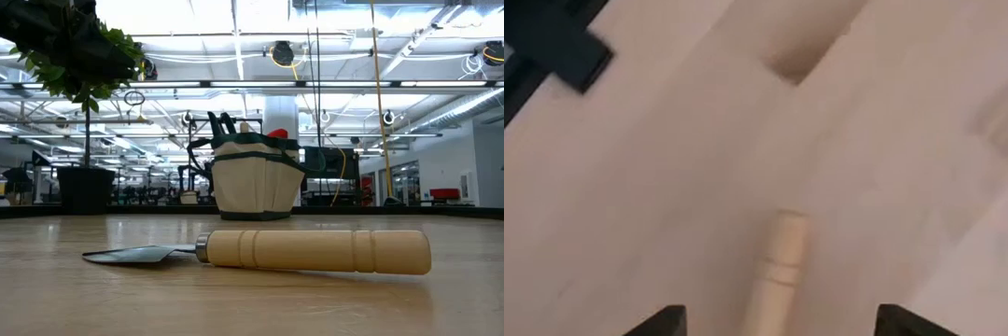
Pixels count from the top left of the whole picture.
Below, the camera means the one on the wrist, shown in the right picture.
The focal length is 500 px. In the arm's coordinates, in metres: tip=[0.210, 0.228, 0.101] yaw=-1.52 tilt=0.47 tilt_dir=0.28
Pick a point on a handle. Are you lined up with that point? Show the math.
Handle: at (778, 329)
Where the gripper would land: (784, 305)
Gap right in the picture ≈ -0.003 m
Gap up in the picture ≈ -0.010 m
Picture right, in the arm's axes = (cos(yaw), sin(yaw)) = (cos(-1.52), sin(-1.52)) = (0.051, -0.999)
Picture up, in the arm's axes = (-sin(yaw), cos(yaw)) = (0.999, 0.051)
Move = gap right · picture right + gap up · picture up = -0.003 · (0.051, -0.999) + (-0.010) · (0.999, 0.051) = (-0.010, 0.002) m
Target = tip + move = (0.210, 0.228) + (-0.010, 0.002) = (0.200, 0.230) m
Length of the move = √((-0.010)² + 0.002²) = 0.010 m
Lined up (within 0.02 m)? 0.010 < 0.02, so yes
